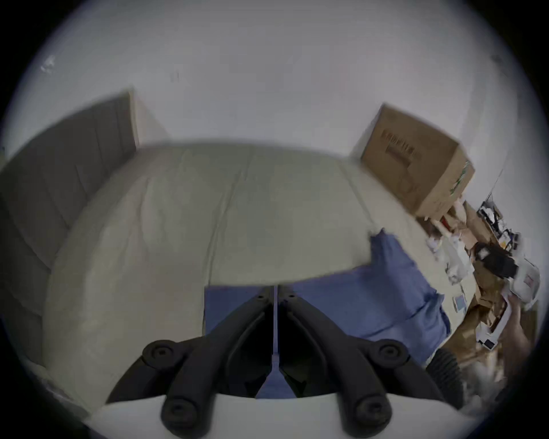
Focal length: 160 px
Query: What depth would a depth sensor at the camera report for point (x=167, y=95), in inches?
Result: 21.9 inches.
Query: What depth would a depth sensor at the camera report for point (x=248, y=207), in inches?
Result: 18.3 inches.
Query: What depth would a depth sensor at the camera report for point (x=274, y=217), in inches?
Result: 17.8 inches.
Query: What depth would a depth sensor at the camera report for point (x=224, y=253), in inches?
Result: 13.5 inches.
Query: What depth would a depth sensor at the camera report for point (x=259, y=271), in inches?
Result: 12.9 inches.
Query: What depth would a depth sensor at the camera report for point (x=347, y=258), in inches?
Result: 15.5 inches.
